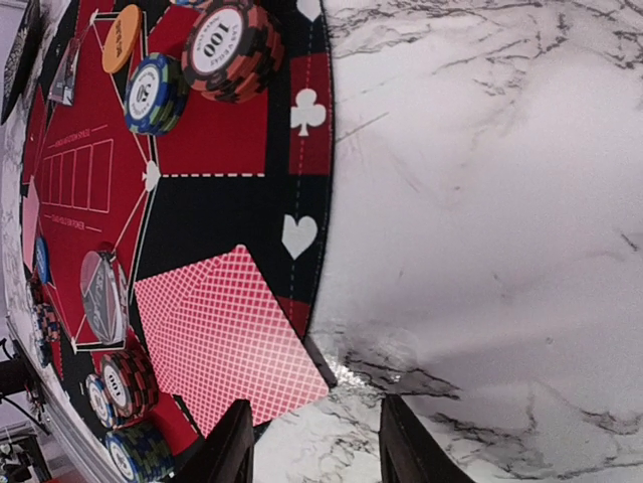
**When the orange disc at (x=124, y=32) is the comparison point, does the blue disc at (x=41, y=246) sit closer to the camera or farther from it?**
farther

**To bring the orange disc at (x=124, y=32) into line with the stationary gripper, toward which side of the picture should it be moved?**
right

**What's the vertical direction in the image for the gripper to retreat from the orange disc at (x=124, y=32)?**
down

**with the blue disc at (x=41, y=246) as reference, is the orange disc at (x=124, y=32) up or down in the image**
up

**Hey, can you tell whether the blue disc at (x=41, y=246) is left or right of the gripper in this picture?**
left

